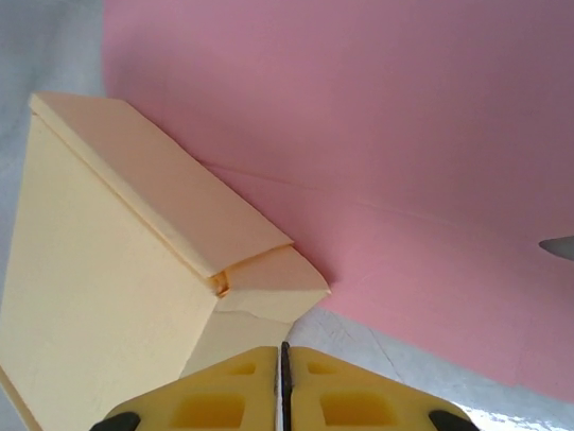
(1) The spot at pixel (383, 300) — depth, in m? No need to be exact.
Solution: 0.13 m
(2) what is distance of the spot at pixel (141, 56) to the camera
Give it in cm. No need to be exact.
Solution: 18 cm
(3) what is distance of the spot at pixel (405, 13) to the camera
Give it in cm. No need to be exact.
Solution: 12 cm
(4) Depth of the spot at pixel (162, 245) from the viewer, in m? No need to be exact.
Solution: 0.12 m
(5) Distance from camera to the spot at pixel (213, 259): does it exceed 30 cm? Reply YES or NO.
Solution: NO
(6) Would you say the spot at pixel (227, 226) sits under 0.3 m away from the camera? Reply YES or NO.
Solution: YES
